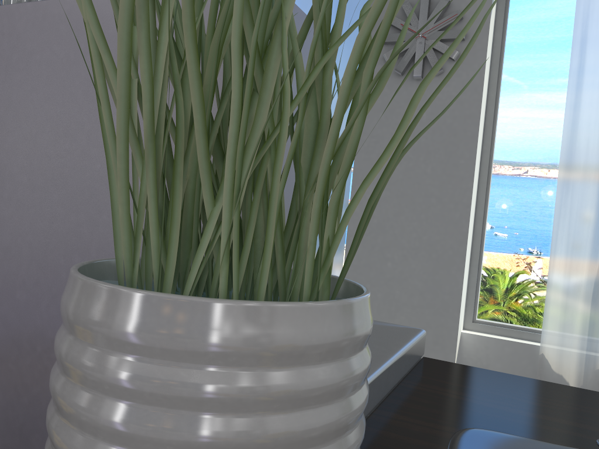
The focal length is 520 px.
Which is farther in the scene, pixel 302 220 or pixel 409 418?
pixel 409 418

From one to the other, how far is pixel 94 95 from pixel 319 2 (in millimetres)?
274

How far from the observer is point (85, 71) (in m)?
0.44

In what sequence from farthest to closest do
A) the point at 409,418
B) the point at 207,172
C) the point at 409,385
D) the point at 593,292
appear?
the point at 593,292 > the point at 409,385 > the point at 409,418 > the point at 207,172

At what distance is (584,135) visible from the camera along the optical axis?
9.49ft

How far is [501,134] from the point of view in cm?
325

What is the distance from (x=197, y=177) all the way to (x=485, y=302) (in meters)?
3.33

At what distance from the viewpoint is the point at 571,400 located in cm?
91

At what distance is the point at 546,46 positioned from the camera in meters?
3.16

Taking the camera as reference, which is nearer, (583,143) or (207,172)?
(207,172)

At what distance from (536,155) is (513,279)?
2.52ft

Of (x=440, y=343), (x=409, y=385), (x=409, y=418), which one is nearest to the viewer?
(x=409, y=418)

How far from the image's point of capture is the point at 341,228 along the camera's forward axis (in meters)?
0.22

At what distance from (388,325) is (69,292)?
0.97 meters

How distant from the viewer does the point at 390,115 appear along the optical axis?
326cm

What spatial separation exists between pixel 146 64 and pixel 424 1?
3.30 meters

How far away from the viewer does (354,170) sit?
3.35m

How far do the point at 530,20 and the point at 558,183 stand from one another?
1053mm

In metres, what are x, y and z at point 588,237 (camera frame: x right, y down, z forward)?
(1.58, 0.07, 2.84)

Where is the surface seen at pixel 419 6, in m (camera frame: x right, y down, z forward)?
(0.74, -1.35, 3.20)

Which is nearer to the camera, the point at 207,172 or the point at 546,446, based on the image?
the point at 207,172

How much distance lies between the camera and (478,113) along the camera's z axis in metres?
3.04

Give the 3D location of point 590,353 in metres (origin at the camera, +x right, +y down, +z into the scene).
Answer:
(1.59, 0.71, 2.83)
